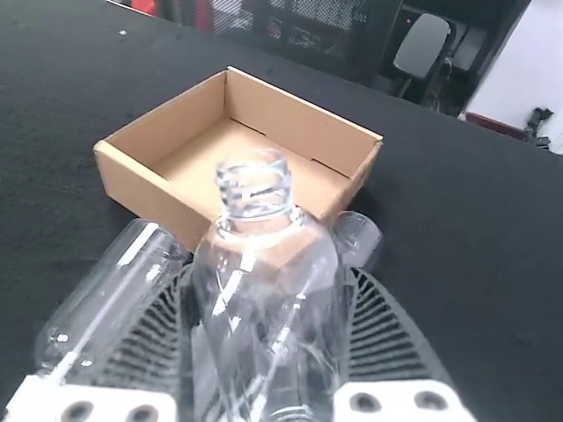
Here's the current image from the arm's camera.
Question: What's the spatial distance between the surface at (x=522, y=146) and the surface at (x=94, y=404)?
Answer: 17.5 in

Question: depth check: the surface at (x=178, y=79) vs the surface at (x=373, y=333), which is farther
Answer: the surface at (x=178, y=79)

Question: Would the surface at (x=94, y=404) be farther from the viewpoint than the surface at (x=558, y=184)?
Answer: no

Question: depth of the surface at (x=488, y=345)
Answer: 10.3 in

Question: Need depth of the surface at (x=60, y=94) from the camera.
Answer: 14.5 in

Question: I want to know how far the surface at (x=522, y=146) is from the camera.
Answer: 15.9 in

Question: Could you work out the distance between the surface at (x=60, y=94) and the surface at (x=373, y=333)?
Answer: 14.8 in

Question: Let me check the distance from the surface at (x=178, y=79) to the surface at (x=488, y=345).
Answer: 14.0 in

